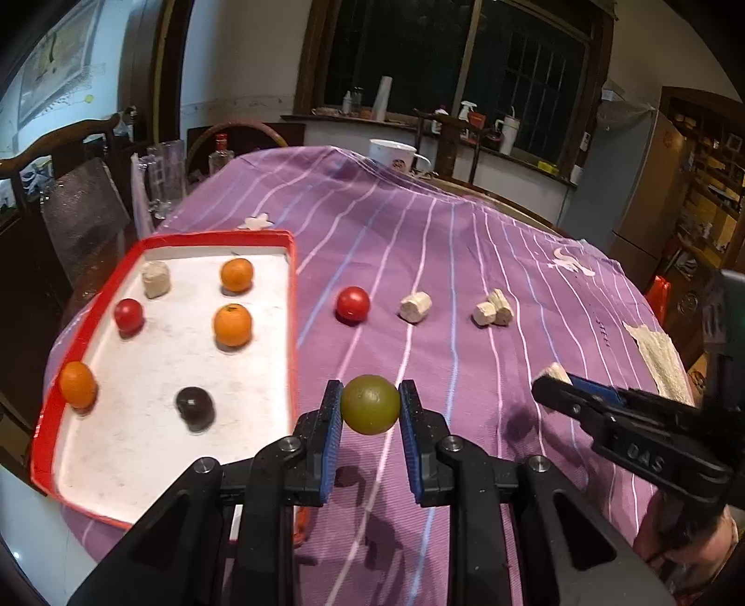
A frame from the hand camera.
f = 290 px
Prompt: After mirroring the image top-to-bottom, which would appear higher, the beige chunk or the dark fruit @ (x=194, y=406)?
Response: The dark fruit

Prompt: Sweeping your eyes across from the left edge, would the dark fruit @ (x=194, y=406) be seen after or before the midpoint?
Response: Before

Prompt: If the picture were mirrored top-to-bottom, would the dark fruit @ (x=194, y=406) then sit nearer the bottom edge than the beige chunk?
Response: No

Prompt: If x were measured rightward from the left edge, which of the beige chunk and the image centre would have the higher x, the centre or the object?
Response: The centre

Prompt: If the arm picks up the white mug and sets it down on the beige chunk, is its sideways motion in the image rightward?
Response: No

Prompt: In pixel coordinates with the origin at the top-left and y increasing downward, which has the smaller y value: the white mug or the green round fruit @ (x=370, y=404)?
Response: The white mug

